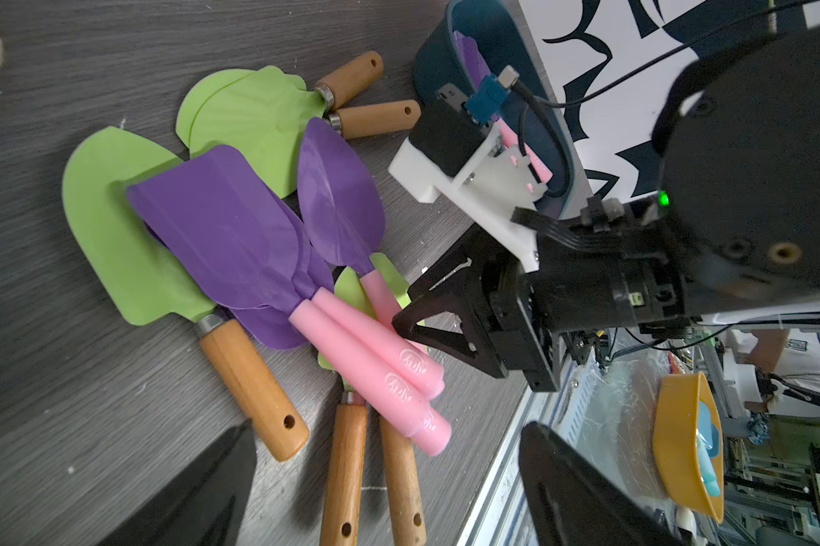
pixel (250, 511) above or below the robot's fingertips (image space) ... below
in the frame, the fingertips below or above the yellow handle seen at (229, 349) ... below
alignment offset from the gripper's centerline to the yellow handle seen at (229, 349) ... 82 mm left, 25 mm down
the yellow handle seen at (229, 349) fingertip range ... 110 mm
